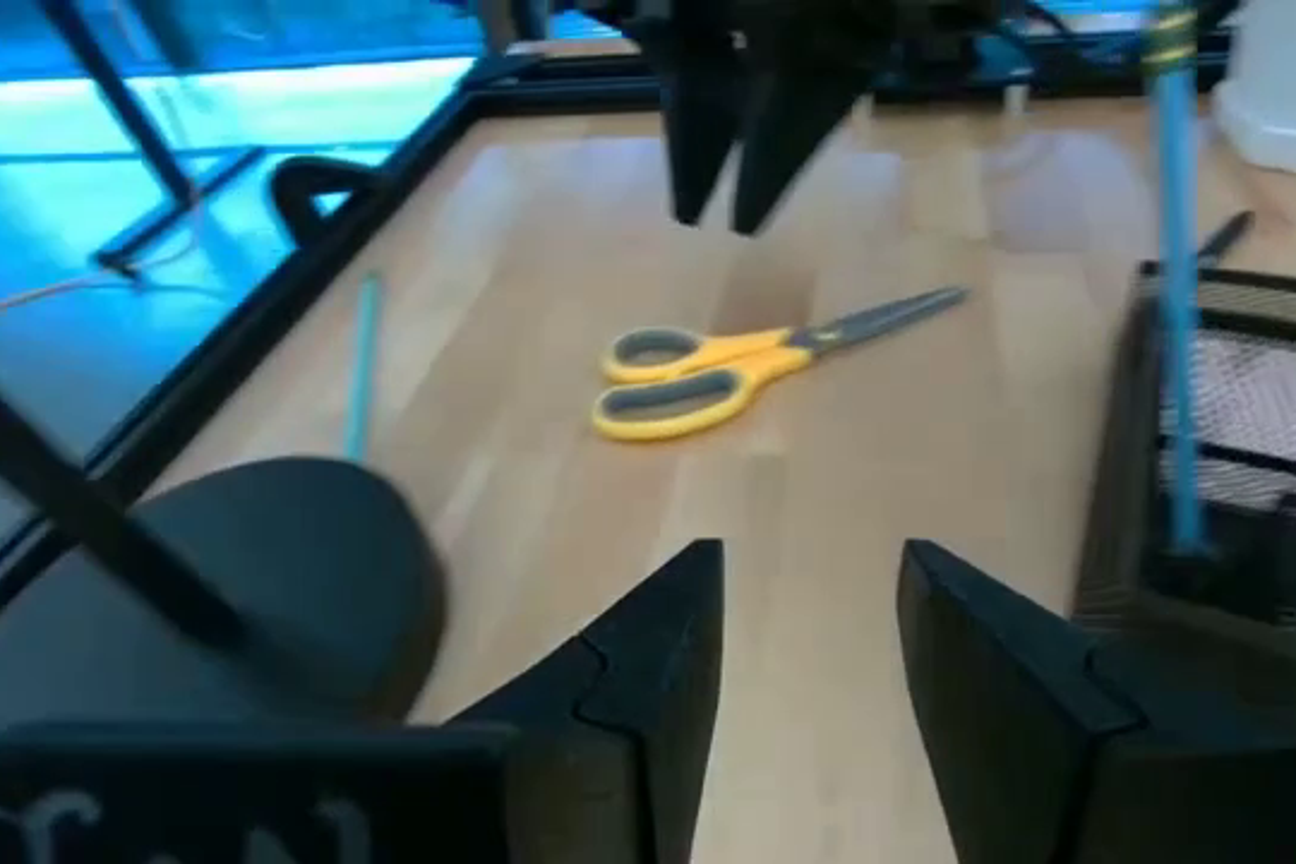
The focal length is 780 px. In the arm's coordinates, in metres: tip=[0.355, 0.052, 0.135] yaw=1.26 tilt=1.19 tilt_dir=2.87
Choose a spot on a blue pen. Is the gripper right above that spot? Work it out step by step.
Blue pen: pixel (1170, 274)
Where the gripper would land: below the picture
Error right in the picture ≈ 0.101 m
Error up in the picture ≈ 0.115 m
Picture right, in the arm's axes = (cos(yaw), sin(yaw)) = (cos(1.26), sin(1.26)) = (0.306, 0.952)
Picture up, in the arm's axes = (-sin(yaw), cos(yaw)) = (-0.952, 0.306)
Move = error right × picture right + error up × picture up = 0.101 × (0.306, 0.952) + 0.115 × (-0.952, 0.306) = (-0.079, 0.131) m
Goal = tip + move = (0.355, 0.052) + (-0.079, 0.131) = (0.276, 0.183) m
Distance to move = √((-0.079)² + 0.131²) = 0.153 m
Lined up (within 0.02 m)? 0.153 ≥ 0.02, so no
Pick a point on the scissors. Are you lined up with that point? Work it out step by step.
Scissors: pixel (750, 373)
Where the gripper would land: below the picture
Error right in the picture ≈ -0.021 m
Error up in the picture ≈ 0.219 m
Picture right, in the arm's axes = (cos(yaw), sin(yaw)) = (cos(1.26), sin(1.26)) = (0.306, 0.952)
Picture up, in the arm's axes = (-sin(yaw), cos(yaw)) = (-0.952, 0.306)
Move = error right × picture right + error up × picture up = -0.021 × (0.306, 0.952) + 0.219 × (-0.952, 0.306) = (-0.215, 0.047) m
Goal = tip + move = (0.355, 0.052) + (-0.215, 0.047) = (0.140, 0.099) m
Distance to move = √((-0.215)² + 0.047²) = 0.220 m
Lined up (within 0.02 m)? 0.220 ≥ 0.02, so no
